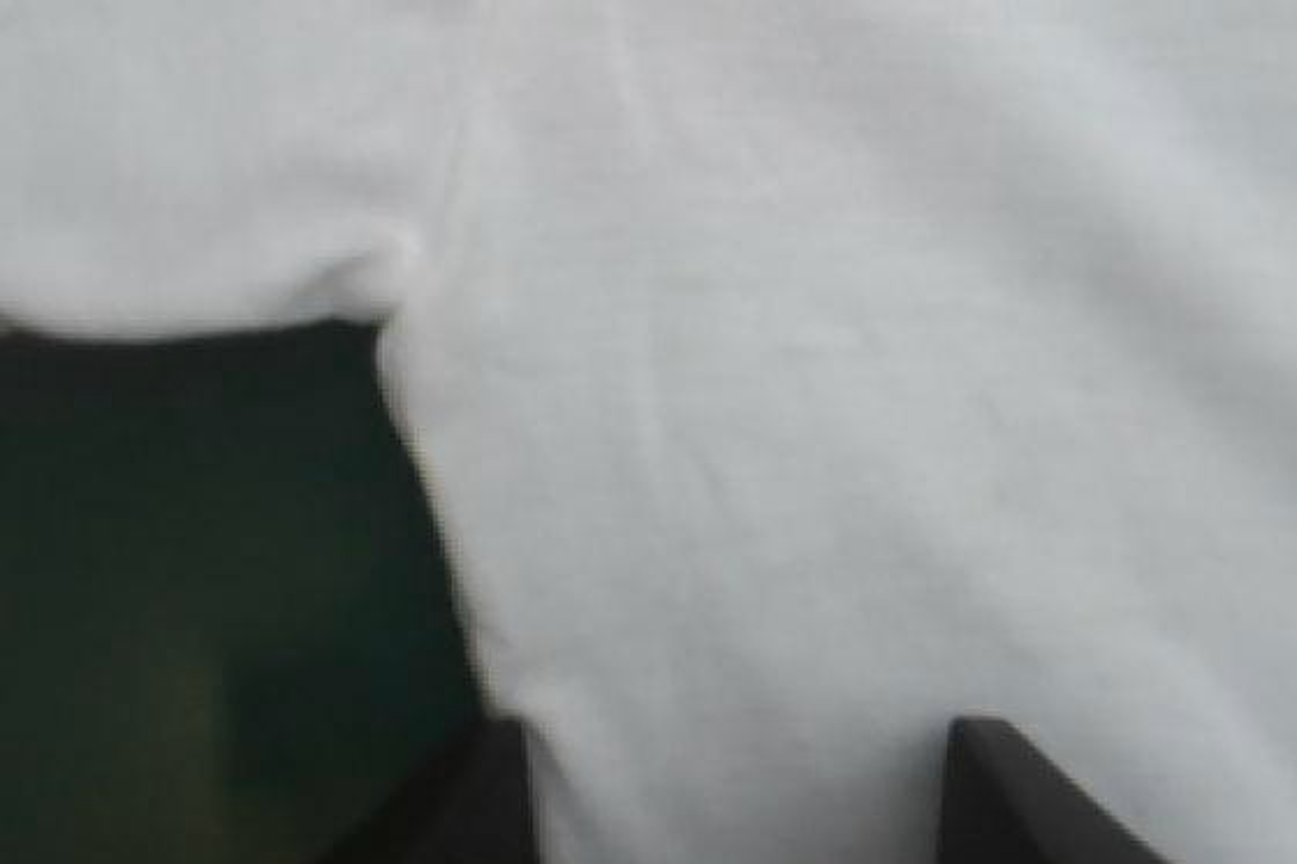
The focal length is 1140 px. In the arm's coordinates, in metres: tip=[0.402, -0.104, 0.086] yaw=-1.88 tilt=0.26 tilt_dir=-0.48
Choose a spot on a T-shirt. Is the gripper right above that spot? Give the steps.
T-shirt: pixel (876, 369)
Going straight down, the gripper lands at: (746, 795)
Error right in the picture ≈ 0.015 m
Error up in the picture ≈ 0.045 m
Picture right, in the arm's axes = (cos(yaw), sin(yaw)) = (cos(-1.88), sin(-1.88)) = (-0.304, -0.953)
Picture up, in the arm's axes = (-sin(yaw), cos(yaw)) = (0.953, -0.304)
Move = error right × picture right + error up × picture up = 0.015 × (-0.304, -0.953) + 0.045 × (0.953, -0.304) = (0.038, -0.028) m
Target = tip + move = (0.402, -0.104) + (0.038, -0.028) = (0.440, -0.132) m
Distance to move = √(0.038² + (-0.028)²) = 0.047 m
Lined up (within 0.02 m)? 0.047 ≥ 0.02, so no
